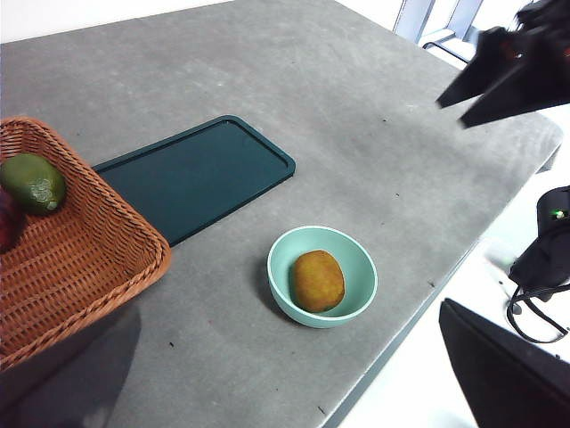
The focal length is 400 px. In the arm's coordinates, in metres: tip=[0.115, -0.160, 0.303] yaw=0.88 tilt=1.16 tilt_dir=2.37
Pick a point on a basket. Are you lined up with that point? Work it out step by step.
Basket: at (72, 268)
Going straight down, the gripper lands: below the picture
Gap right in the picture ≈ -0.189 m
Gap up in the picture ≈ 0.198 m
Picture right, in the arm's axes = (cos(yaw), sin(yaw)) = (cos(0.88), sin(0.88)) = (0.637, 0.771)
Picture up, in the arm's axes = (-sin(yaw), cos(yaw)) = (-0.771, 0.637)
Move = gap right × picture right + gap up × picture up = -0.189 × (0.637, 0.771) + 0.198 × (-0.771, 0.637) = (-0.273, -0.020) m
New position = tip + move = (0.115, -0.160) + (-0.273, -0.020) = (-0.158, -0.180) m
Distance to move = √((-0.273)² + (-0.020)²) = 0.274 m
Lined up (within 0.02 m)? 0.274 ≥ 0.02, so no
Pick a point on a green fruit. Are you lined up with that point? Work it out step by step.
Green fruit: at (33, 183)
Going straight down, the gripper lands: below the picture
Gap right in the picture ≈ -0.239 m
Gap up in the picture ≈ 0.261 m
Picture right, in the arm's axes = (cos(yaw), sin(yaw)) = (cos(0.88), sin(0.88)) = (0.637, 0.771)
Picture up, in the arm's axes = (-sin(yaw), cos(yaw)) = (-0.771, 0.637)
Move = gap right × picture right + gap up × picture up = -0.239 × (0.637, 0.771) + 0.261 × (-0.771, 0.637) = (-0.353, -0.018) m
New position = tip + move = (0.115, -0.160) + (-0.353, -0.018) = (-0.238, -0.178) m
Distance to move = √((-0.353)² + (-0.018)²) = 0.353 m
Lined up (within 0.02 m)? 0.353 ≥ 0.02, so no
